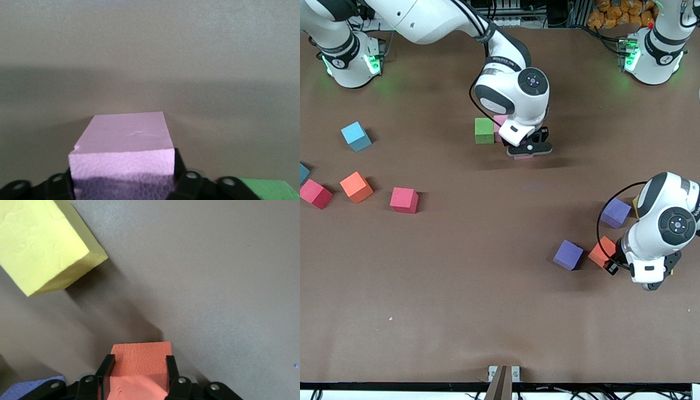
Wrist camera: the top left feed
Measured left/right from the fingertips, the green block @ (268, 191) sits 12.4 centimetres right.
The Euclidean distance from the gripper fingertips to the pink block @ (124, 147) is 5.4 centimetres.
